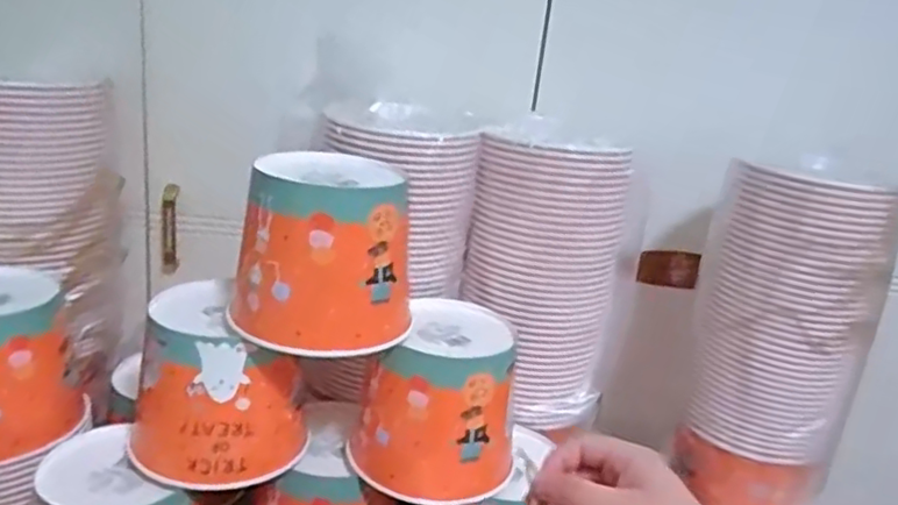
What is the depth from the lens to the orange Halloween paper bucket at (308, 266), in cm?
59.2
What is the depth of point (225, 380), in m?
0.56
